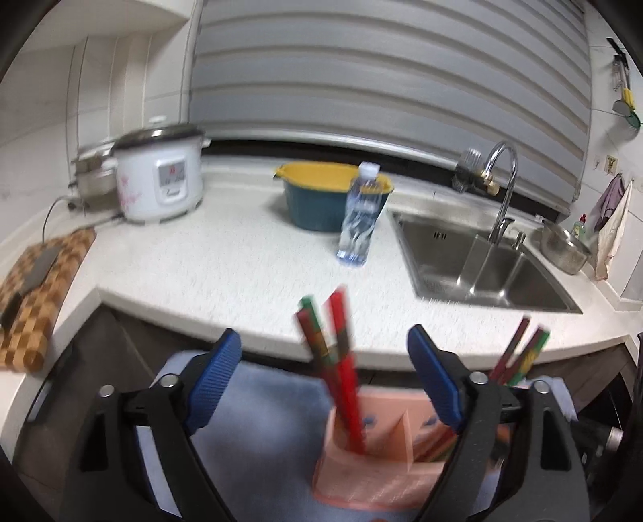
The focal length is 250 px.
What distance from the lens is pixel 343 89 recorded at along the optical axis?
2.076ft

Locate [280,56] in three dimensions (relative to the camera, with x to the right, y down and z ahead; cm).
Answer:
(-13.2, -65.1, 57.8)

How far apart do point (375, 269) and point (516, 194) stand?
0.822m

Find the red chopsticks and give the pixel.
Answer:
(342, 361)

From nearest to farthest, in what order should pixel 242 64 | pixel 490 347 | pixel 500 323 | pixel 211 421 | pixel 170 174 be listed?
pixel 211 421
pixel 490 347
pixel 500 323
pixel 170 174
pixel 242 64

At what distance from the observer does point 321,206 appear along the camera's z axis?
0.486 metres

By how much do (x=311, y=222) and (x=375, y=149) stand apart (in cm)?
39.1

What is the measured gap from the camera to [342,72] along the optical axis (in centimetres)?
60.1

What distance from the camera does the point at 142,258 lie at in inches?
15.18

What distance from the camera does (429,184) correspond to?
803mm

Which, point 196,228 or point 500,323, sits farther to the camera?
point 196,228

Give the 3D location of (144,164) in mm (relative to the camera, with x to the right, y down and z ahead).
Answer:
(-383, -208, 401)

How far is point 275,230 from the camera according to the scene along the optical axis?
0.531 meters

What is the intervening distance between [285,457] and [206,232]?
0.449 m

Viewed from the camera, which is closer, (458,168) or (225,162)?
(458,168)

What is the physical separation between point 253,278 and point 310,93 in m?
0.616

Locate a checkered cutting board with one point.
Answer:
(59,284)

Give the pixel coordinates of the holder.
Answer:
[386,474]

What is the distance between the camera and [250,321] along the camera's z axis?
1.012 feet

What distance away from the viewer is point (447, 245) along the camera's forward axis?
0.738 meters
